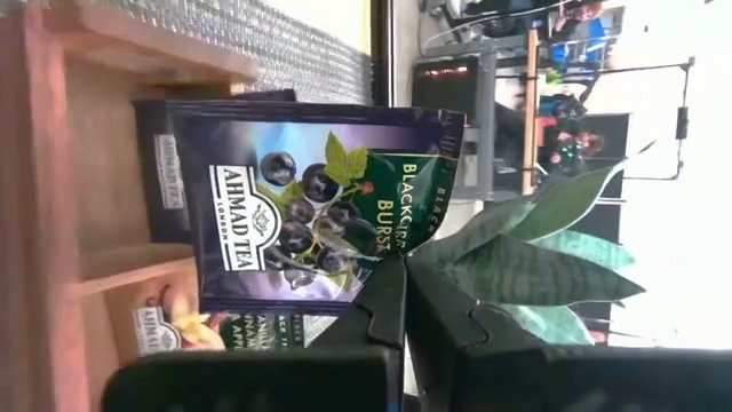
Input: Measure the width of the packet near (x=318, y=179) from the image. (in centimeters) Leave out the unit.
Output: 7.3
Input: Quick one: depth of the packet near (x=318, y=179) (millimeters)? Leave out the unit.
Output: 101
